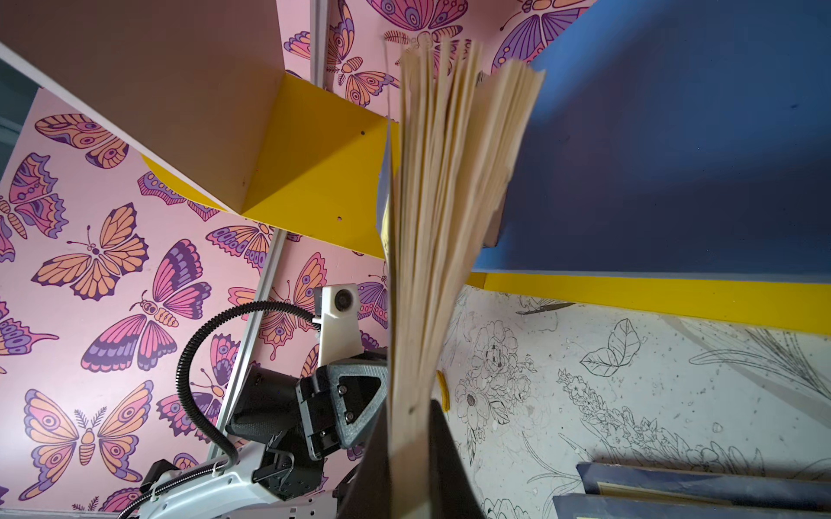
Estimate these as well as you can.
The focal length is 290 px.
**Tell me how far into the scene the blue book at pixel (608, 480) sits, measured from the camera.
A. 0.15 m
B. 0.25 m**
B

